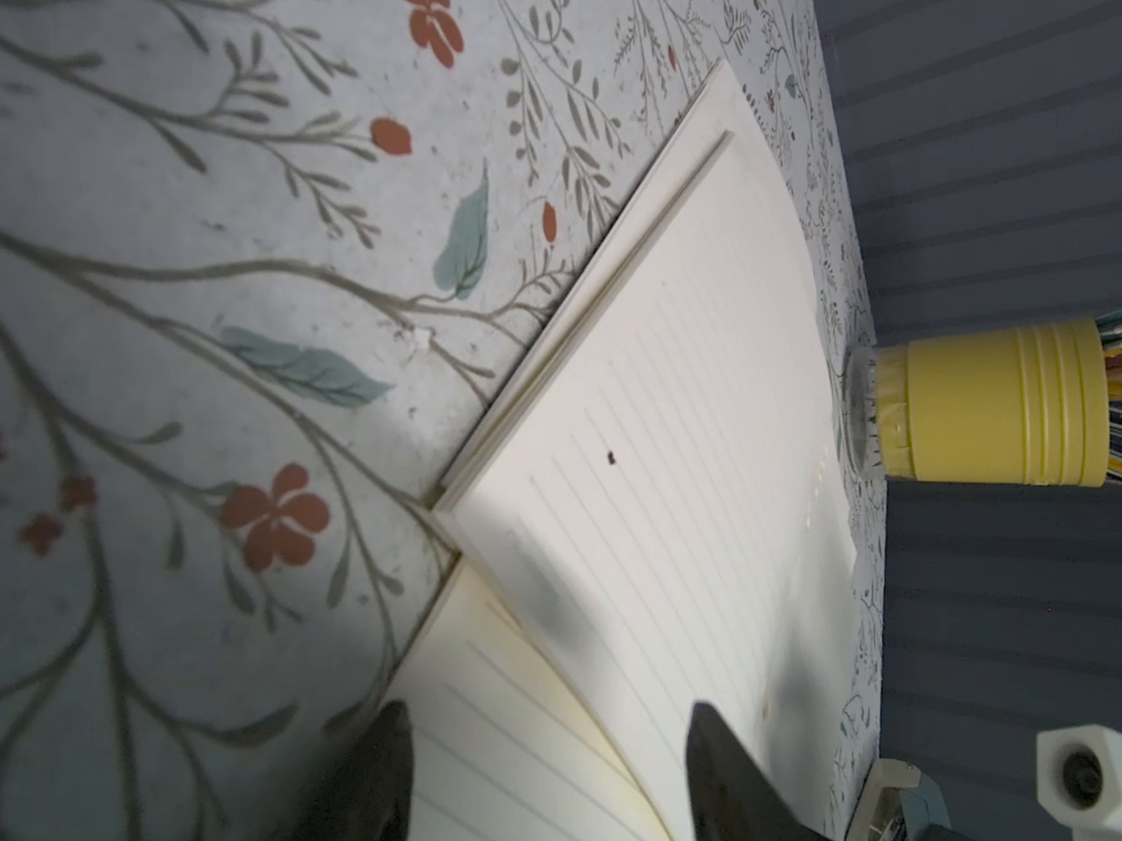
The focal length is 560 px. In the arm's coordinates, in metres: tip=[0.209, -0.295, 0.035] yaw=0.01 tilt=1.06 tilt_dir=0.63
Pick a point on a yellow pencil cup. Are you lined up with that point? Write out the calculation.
Yellow pencil cup: at (995, 408)
Going straight down, the gripper lands at: (450, 700)
Offset right in the image ≈ 0.430 m
Offset up in the image ≈ 0.070 m
Image right, in the arm's axes = (cos(yaw), sin(yaw)) = (cos(0.01), sin(0.01)) = (1.000, 0.010)
Image up, in the arm's axes = (-sin(yaw), cos(yaw)) = (-0.010, 1.000)
Move = offset right × image right + offset up × image up = 0.430 × (1.000, 0.010) + 0.070 × (-0.010, 1.000) = (0.429, 0.074) m
Goal = tip + move = (0.209, -0.295) + (0.429, 0.074) = (0.638, -0.221) m
Length of the move = √(0.429² + 0.074²) = 0.435 m
Lined up (within 0.02 m)? 0.435 ≥ 0.02, so no
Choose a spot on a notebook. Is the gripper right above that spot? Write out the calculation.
Notebook: at (683, 399)
Going straight down, the gripper lands at: (450, 700)
Offset right in the image ≈ 0.086 m
Offset up in the image ≈ 0.058 m
Image right, in the arm's axes = (cos(yaw), sin(yaw)) = (cos(0.01), sin(0.01)) = (1.000, 0.010)
Image up, in the arm's axes = (-sin(yaw), cos(yaw)) = (-0.010, 1.000)
Move = offset right × image right + offset up × image up = 0.086 × (1.000, 0.010) + 0.058 × (-0.010, 1.000) = (0.085, 0.059) m
Goal = tip + move = (0.209, -0.295) + (0.085, 0.059) = (0.294, -0.236) m
Length of the move = √(0.085² + 0.059²) = 0.103 m
Lined up (within 0.02 m)? 0.103 ≥ 0.02, so no
